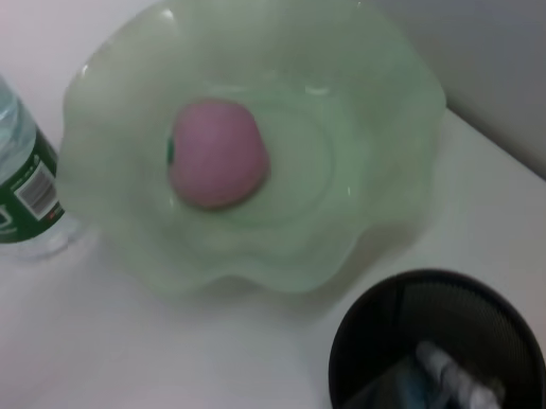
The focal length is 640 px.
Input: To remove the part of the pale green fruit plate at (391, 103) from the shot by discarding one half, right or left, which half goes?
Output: right
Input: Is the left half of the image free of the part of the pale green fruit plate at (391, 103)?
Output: yes
